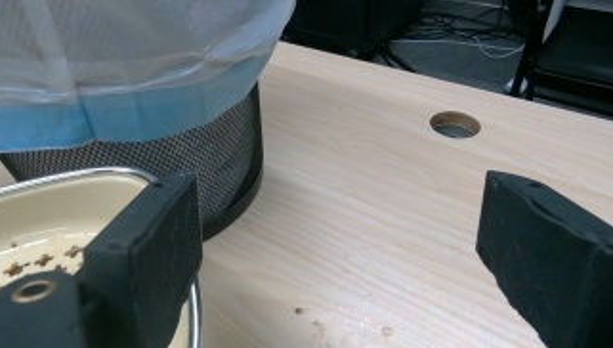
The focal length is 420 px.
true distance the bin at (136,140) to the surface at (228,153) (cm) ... 8.9
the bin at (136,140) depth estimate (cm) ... 22.1
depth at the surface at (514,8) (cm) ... 201.6
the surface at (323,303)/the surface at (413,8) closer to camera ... surface at (323,303)
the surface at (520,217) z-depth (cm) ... 8.4
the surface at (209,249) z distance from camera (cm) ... 31.9
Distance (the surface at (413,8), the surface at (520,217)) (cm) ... 231.7
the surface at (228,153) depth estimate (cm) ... 30.3
